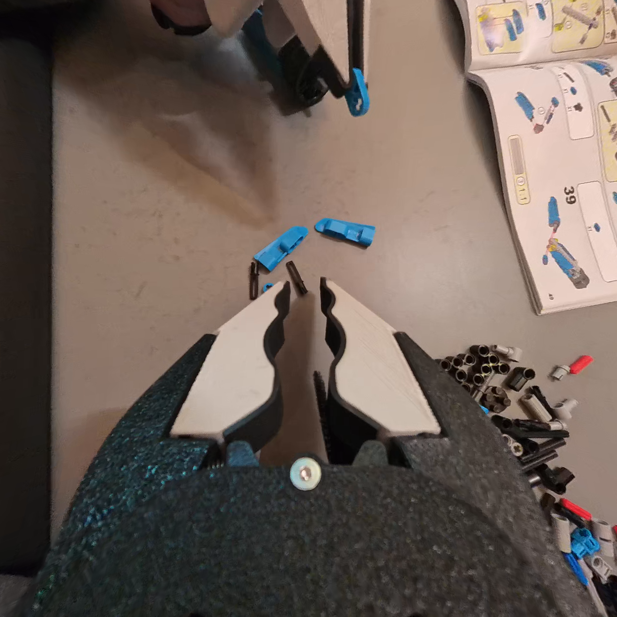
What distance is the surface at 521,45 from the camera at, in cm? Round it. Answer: 19 centimetres
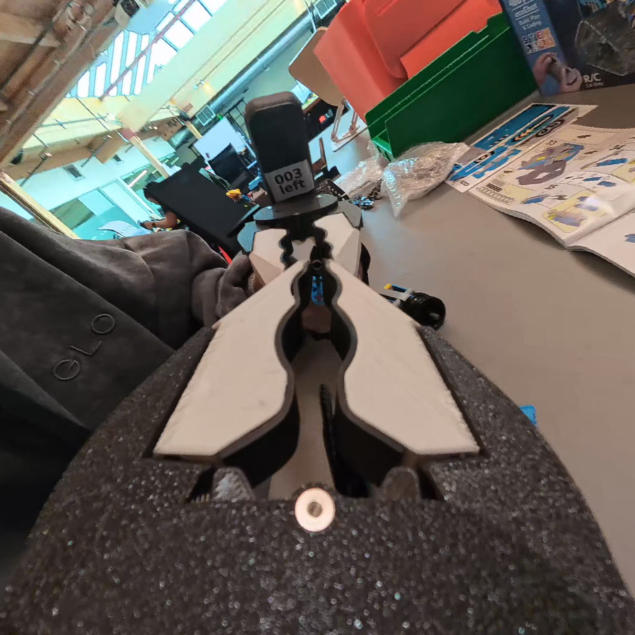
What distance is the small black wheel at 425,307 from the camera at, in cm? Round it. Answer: 28 centimetres
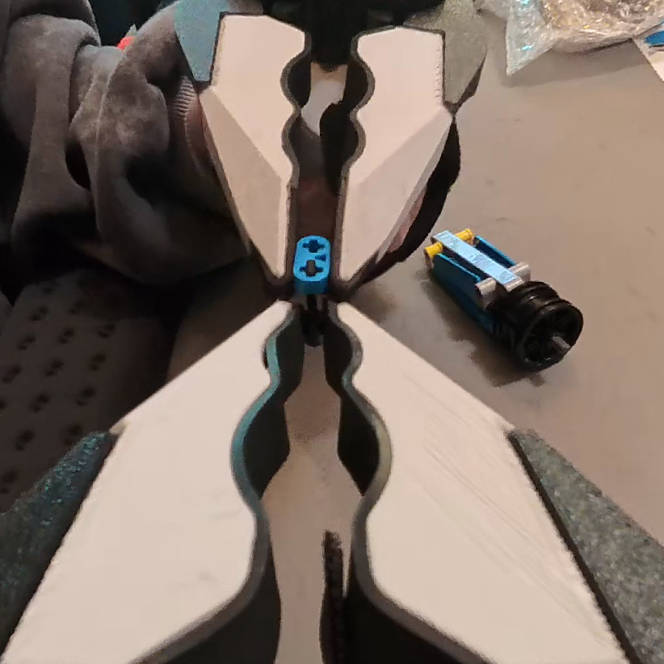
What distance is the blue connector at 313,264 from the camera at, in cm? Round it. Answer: 14 centimetres
